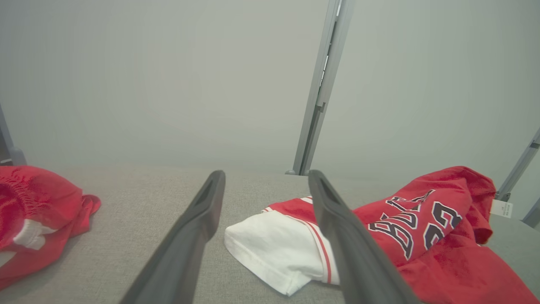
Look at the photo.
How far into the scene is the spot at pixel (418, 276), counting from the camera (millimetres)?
Roughly 225 mm

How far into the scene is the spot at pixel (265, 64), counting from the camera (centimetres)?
Roughly 63.5 cm

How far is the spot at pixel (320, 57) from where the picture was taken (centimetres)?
Roughly 64.9 cm

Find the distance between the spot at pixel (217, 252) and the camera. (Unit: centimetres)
Roughly 24.3 cm

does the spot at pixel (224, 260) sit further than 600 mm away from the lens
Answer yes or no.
No

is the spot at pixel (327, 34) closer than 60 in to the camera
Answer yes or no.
Yes

